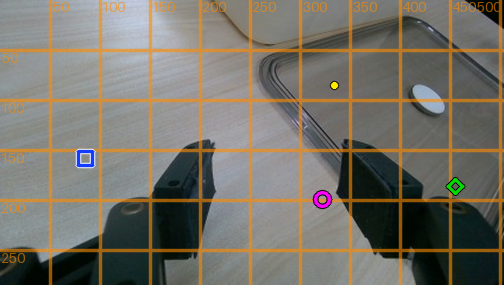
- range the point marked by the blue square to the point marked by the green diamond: 10.2 in
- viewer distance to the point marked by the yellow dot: 8.8 in
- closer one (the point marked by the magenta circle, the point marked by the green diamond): the point marked by the magenta circle
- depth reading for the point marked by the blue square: 5.2 in
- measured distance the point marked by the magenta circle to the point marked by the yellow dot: 4.3 in
